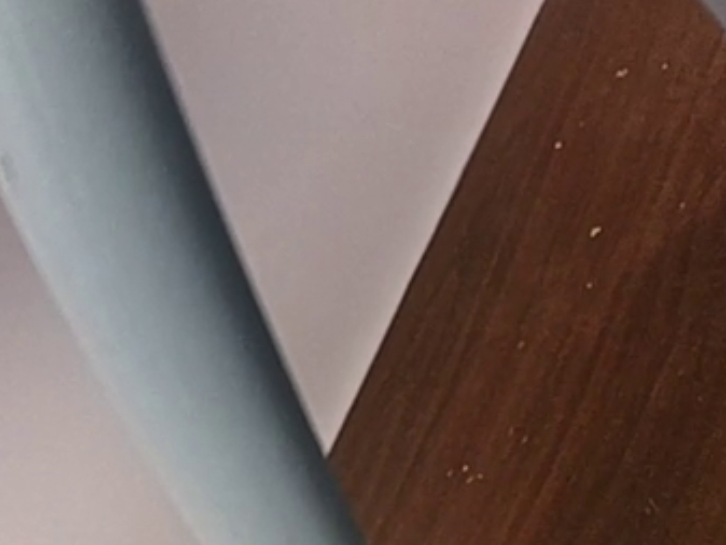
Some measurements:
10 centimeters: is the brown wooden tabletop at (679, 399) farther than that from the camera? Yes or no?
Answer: yes
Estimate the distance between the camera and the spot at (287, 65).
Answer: It's about 48.4 centimeters away.
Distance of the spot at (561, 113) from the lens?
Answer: Around 43.9 centimeters.
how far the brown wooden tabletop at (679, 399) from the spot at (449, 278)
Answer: It's about 20.9 centimeters.
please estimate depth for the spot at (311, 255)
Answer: Roughly 49.6 centimeters from the viewpoint.
